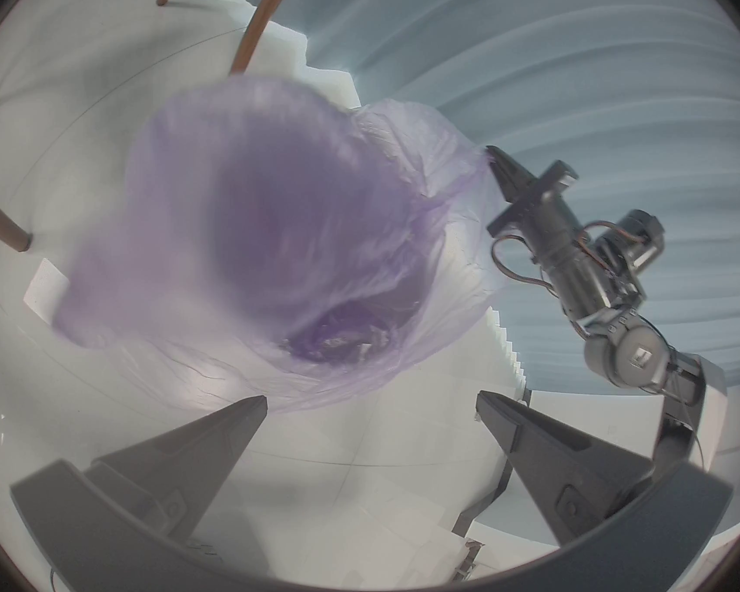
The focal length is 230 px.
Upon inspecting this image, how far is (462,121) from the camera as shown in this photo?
1.386 ft

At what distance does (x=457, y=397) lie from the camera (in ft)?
2.651

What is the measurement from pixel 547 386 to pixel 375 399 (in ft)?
6.797

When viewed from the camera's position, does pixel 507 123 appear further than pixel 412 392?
No

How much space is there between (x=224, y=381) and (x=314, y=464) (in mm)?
249

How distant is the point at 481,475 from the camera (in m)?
1.171

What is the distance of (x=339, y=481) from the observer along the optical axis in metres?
0.416

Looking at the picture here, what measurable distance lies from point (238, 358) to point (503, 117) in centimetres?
68.5

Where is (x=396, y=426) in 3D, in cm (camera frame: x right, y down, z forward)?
(7.0, 34.4, 55.0)

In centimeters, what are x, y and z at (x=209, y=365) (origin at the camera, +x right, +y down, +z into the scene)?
(-22.6, 10.1, 27.1)

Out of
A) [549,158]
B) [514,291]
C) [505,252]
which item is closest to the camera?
[549,158]

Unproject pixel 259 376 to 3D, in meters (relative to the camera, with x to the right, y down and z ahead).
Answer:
(-0.171, 0.127, 0.320)

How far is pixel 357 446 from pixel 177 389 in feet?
1.246

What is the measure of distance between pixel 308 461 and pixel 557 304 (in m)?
1.105

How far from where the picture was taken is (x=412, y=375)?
598 millimetres

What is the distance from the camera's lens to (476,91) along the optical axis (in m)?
0.363

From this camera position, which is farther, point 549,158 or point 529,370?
point 529,370

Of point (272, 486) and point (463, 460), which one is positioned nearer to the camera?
point (272, 486)

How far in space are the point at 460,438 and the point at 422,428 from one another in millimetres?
377

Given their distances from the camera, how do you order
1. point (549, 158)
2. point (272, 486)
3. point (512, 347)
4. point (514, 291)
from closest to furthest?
point (272, 486)
point (549, 158)
point (514, 291)
point (512, 347)

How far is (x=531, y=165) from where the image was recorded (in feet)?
1.433

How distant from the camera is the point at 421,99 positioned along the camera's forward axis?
40.0 centimetres

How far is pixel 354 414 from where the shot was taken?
45.1 centimetres
